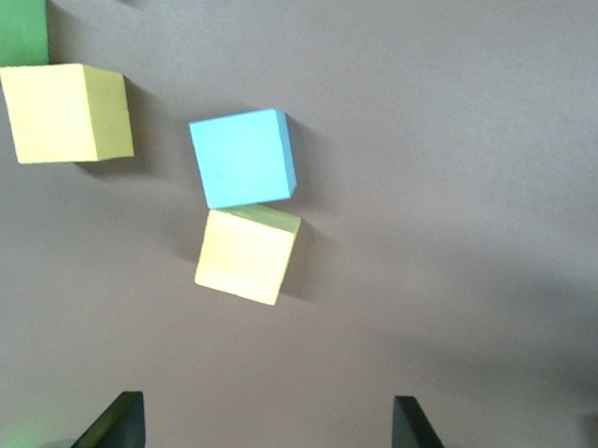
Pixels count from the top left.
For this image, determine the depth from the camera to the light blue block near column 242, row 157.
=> 28.5cm
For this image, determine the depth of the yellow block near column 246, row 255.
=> 30.9cm
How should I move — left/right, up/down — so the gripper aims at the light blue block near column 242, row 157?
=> 2.6cm to the left / 11.9cm up
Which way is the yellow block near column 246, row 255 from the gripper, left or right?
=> Left
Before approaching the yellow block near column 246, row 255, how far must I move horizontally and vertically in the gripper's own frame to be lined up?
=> 2.6cm to the left / 5.1cm up
